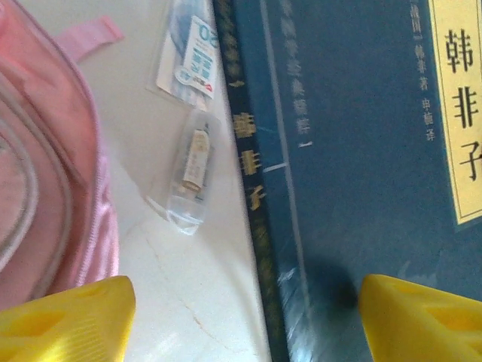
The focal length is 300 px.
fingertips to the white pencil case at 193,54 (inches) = 13.4
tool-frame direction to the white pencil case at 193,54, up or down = up
